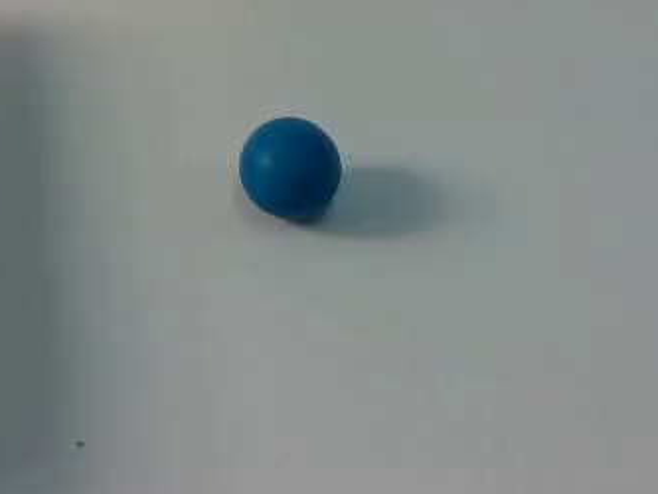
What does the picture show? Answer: A smooth blue ball sits on a plain pale grey surface, casting a soft shadow to its right.
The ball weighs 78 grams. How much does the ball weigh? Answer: 78 grams.
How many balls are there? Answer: There is one ball.
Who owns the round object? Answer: I can't tell who owns it from the photo.
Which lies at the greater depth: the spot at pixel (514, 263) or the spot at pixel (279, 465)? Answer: the spot at pixel (514, 263)
